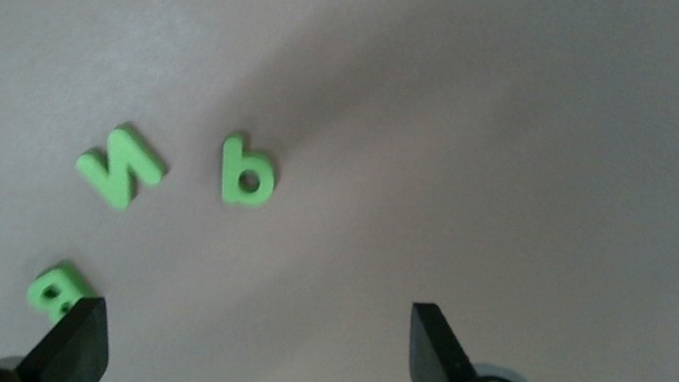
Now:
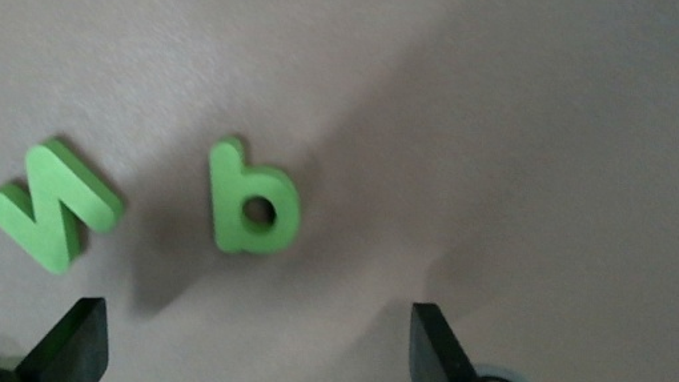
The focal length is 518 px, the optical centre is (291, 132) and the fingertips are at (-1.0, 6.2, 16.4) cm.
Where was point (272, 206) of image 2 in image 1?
[258, 177]
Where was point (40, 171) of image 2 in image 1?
[116, 145]
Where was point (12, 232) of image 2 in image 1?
[93, 181]
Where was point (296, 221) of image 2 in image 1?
[272, 186]
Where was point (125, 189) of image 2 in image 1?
[167, 159]
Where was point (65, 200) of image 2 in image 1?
[131, 164]
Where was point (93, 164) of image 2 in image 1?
[148, 143]
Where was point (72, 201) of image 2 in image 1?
[135, 165]
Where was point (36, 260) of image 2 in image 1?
[106, 199]
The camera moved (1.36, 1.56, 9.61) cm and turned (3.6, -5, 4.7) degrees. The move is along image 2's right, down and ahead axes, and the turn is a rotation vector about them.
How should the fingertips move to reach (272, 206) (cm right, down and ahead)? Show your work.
Match in image 1: (258, 177)
Lens distortion: small
Corrected for the turn = (258, 177) rotated by (-3.6, 5, -4.7) degrees = (308, 211)
Parallax in x = 308 − 272 = 36 px
Pixels from centre = 308 − 291 = 17 px
Depth = (focal length × move right − pixels from centre × move ahead) ÷ parallax = (518 × 1.36 − 17 × 9.61) ÷ 36 = (704.48 − 163.37) ÷ 36 = 541.11 ÷ 36 = 15.0 cm
Right of the camera = (x − centre x) × depth ÷ focal length = (272 − 291) × 15.0 ÷ 518 = -0.6 cm
Down from the camera = (y − centre y) × depth ÷ focal length = (206 − 132) × 15.0 ÷ 518 = 2.1 cm
Offset = (right, down, depth) − fingertips = (-0.6, 2.1, 15.0) − (-1.0, 6.2, 16.4) = (0.4, -4.1, -1.4) cm
Would closing now pinch that exact spot? no
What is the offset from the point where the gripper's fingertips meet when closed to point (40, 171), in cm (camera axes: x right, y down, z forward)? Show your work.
Match in image 1: (116, 145)
Lens distortion: small
Corrected for the turn = (116, 145) rotated by (-3.6, 5, -4.7) degrees = (167, 189)
Parallax in x = 167 − 40 = 127 px
Pixels from centre = 167 − 291 = -124 px
Depth = (focal length × move right − pixels from centre × move ahead) ÷ parallax = (518 × 1.36 − (-124) × 9.61) ÷ 127 = (704.48 − (-1191.64)) ÷ 127 = 1896.12 ÷ 127 = 14.9 cm
Right of the camera = (x − centre x) × depth ÷ focal length = (40 − 291) × 14.9 ÷ 518 = -7.2 cm
Down from the camera = (y − centre y) × depth ÷ focal length = (171 − 132) × 14.9 ÷ 518 = 1.1 cm
Offset = (right, down, depth) − fingertips = (-7.2, 1.1, 14.9) − (-1.0, 6.2, 16.4) = (-6.2, -5.1, -1.5) cm
Would closing now pinch that exact spot? no
